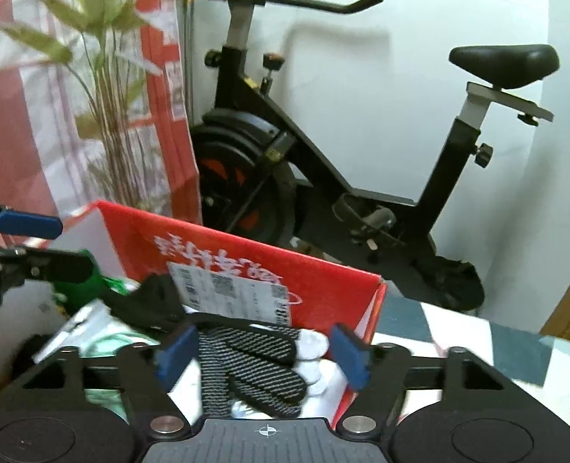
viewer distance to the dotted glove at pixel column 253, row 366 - 22.9 centimetres
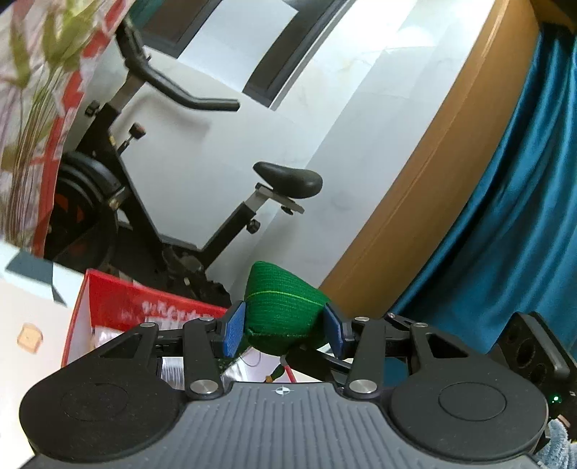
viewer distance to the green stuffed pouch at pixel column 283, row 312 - 13.6 centimetres
